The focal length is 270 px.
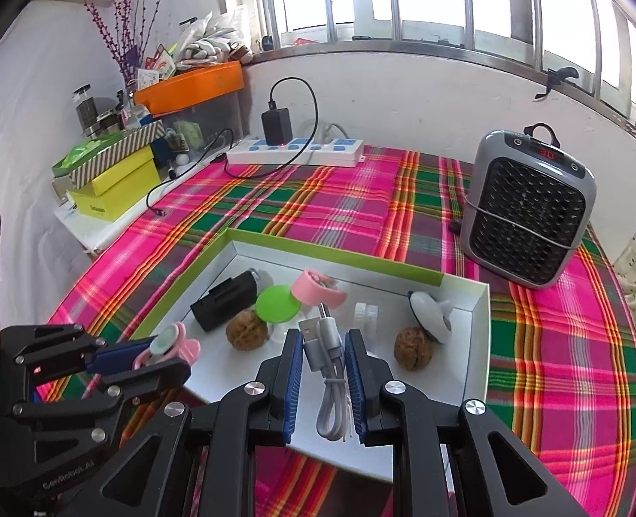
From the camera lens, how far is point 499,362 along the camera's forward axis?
6.08 inches

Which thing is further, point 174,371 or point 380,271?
point 380,271

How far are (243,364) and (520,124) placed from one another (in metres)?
0.56

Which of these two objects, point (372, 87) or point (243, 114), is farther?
point (243, 114)

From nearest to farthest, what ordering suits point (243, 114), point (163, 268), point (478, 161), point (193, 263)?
point (478, 161) → point (193, 263) → point (163, 268) → point (243, 114)

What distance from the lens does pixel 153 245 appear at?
1.012 ft

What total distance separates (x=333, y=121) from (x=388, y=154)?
6.65 inches

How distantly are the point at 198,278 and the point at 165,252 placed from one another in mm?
111

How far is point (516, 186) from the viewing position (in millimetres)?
159

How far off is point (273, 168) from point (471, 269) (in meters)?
0.35

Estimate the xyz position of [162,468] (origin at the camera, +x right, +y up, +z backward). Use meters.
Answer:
(-0.038, -0.050, -0.040)

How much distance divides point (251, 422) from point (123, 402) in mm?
77

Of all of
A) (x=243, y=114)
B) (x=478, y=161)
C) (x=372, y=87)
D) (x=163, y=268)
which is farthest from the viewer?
(x=243, y=114)

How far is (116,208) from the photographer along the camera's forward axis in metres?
0.39

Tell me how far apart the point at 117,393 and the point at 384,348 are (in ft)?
0.56

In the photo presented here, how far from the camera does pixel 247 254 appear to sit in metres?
0.26

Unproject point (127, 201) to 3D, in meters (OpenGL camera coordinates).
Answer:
(-0.372, 0.117, -0.412)

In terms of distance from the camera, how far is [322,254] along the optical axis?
0.718ft

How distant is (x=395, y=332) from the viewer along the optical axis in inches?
7.35

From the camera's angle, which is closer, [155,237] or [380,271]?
[380,271]

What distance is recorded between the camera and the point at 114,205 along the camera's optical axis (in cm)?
38.6

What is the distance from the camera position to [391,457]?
4.78 inches

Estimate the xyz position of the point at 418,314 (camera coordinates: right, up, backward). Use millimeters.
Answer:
(67, -37, -165)
